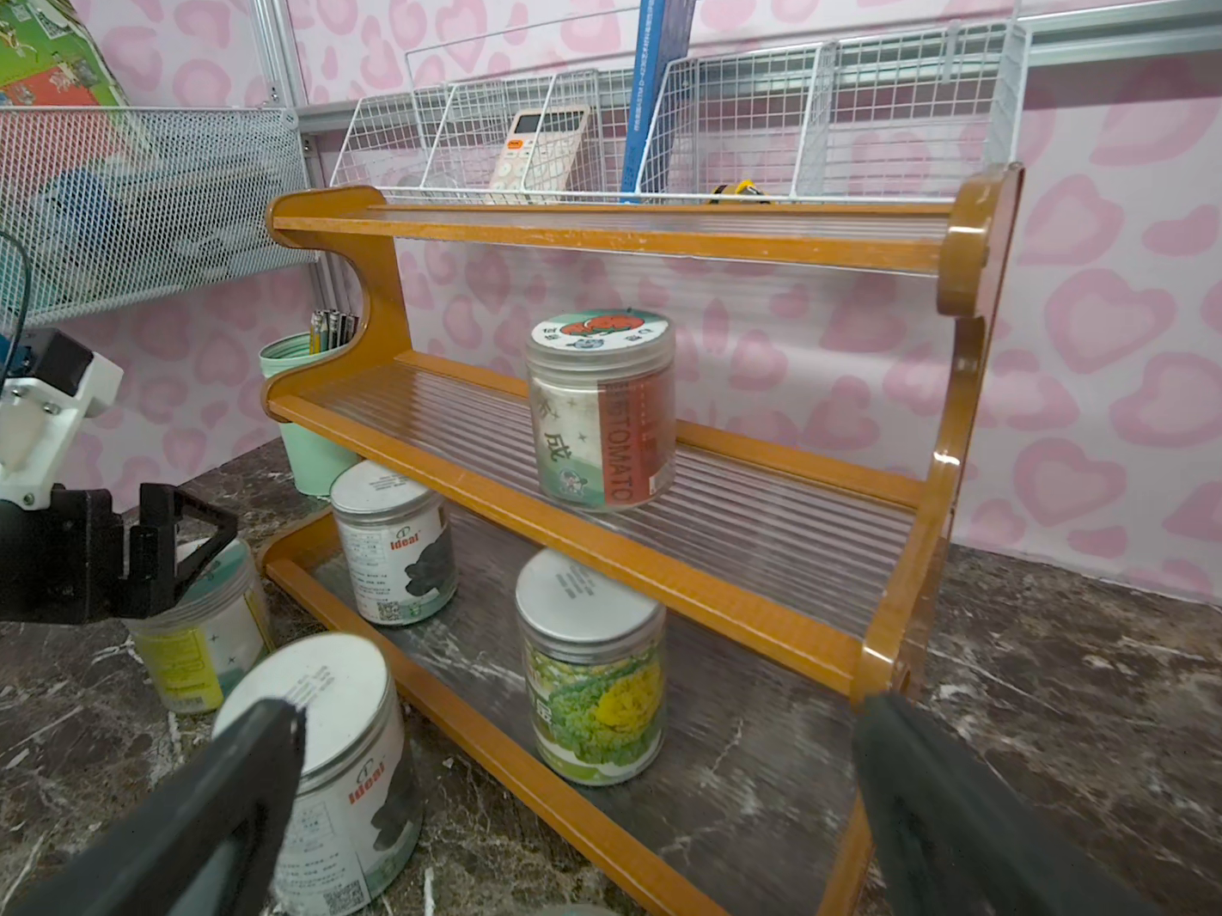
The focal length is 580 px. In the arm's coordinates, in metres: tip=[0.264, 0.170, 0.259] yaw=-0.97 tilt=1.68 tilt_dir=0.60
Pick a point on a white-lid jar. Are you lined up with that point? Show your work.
White-lid jar: pixel (595, 355)
Spot straight below the gripper: below the picture
Error right in the picture ~ 0.010 m
Error up in the picture ~ 0.203 m
Picture right, in the arm's axes = (cos(yaw), sin(yaw)) = (cos(-0.97), sin(-0.97)) = (0.565, -0.825)
Picture up, in the arm's axes = (-sin(yaw), cos(yaw)) = (0.825, 0.565)
Move = error right * picture right + error up * picture up = 0.010 * (0.565, -0.825) + 0.203 * (0.825, 0.565) = (0.173, 0.106) m
Goal = tip + move = (0.264, 0.170) + (0.173, 0.106) = (0.437, 0.276) m
Distance to move = sqrt(0.173**2 + 0.106**2) = 0.203 m
Lined up (within 0.02 m)? 0.203 >= 0.02, so no
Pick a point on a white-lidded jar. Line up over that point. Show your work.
White-lidded jar: pixel (589, 624)
Spot straight below the gripper: below the picture
Error right in the picture ~ -0.001 m
Error up in the picture ~ 0.172 m
Picture right, in the arm's axes = (cos(yaw), sin(yaw)) = (cos(-0.97), sin(-0.97)) = (0.565, -0.825)
Picture up, in the arm's axes = (-sin(yaw), cos(yaw)) = (0.825, 0.565)
Move = error right * picture right + error up * picture up = -0.001 * (0.565, -0.825) + 0.172 * (0.825, 0.565) = (0.141, 0.098) m
Goal = tip + move = (0.264, 0.170) + (0.141, 0.098) = (0.405, 0.268) m
Distance to move = sqrt(0.141**2 + 0.098**2) = 0.172 m
Lined up before the move (within 0.02 m)? 0.172 >= 0.02, so no
